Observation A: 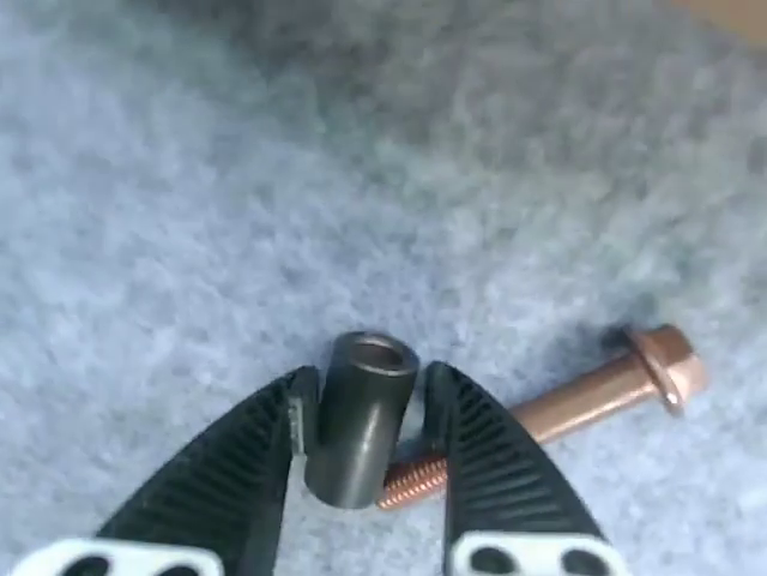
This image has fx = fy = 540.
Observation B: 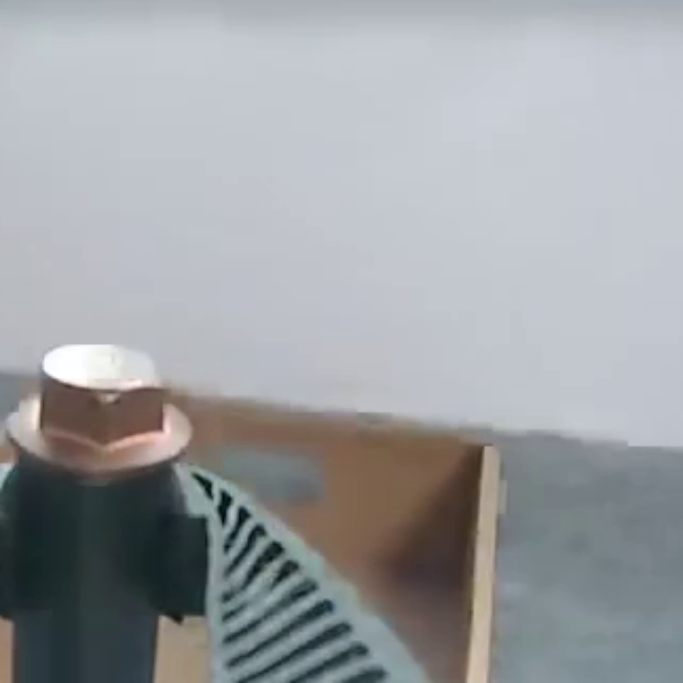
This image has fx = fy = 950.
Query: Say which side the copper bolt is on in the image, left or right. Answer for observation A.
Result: right
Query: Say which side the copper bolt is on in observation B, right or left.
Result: left
